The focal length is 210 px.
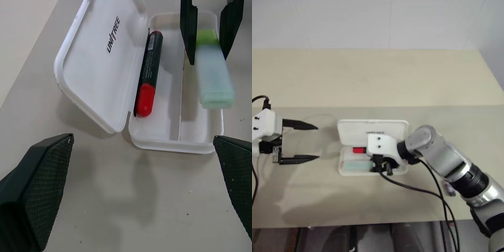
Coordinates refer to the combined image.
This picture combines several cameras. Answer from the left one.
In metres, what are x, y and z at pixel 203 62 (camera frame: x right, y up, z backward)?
(0.066, 0.054, -0.175)

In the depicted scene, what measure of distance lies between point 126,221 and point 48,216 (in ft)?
0.358

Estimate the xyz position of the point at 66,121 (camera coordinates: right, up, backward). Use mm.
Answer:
(-67, 5, -234)

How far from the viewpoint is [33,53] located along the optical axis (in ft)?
1.031

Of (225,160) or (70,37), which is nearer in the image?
(225,160)

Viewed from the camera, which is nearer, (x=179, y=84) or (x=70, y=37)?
(x=70, y=37)

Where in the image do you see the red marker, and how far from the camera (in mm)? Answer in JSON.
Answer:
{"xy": [147, 73], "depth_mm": 218}

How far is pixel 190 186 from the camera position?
0.548ft

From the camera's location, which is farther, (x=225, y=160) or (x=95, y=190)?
(x=95, y=190)

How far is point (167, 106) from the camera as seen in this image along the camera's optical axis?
0.690ft

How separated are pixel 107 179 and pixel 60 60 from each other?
11.0cm

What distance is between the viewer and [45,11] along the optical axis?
0.364 meters

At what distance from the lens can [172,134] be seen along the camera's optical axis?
193 mm

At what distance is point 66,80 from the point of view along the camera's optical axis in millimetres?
131

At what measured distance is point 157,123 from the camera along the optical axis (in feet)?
0.666

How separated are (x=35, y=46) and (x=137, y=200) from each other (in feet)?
0.925

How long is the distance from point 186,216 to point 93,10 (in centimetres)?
18.2

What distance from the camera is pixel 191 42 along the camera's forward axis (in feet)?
0.594
